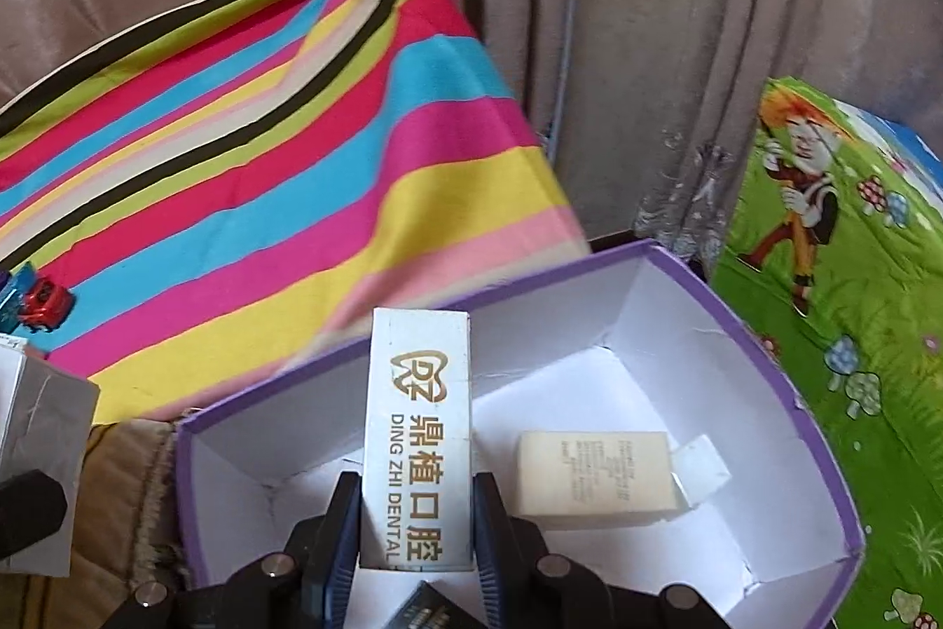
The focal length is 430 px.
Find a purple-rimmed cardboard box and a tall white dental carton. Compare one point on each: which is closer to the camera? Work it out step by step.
Purple-rimmed cardboard box: at (782, 383), depth ≈ 17.8 cm
Tall white dental carton: at (418, 440), depth ≈ 11.7 cm
Depths: 11.7 < 17.8
Closer: tall white dental carton
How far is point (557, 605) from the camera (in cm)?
6.9
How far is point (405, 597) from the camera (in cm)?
24.0
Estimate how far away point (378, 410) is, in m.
0.120
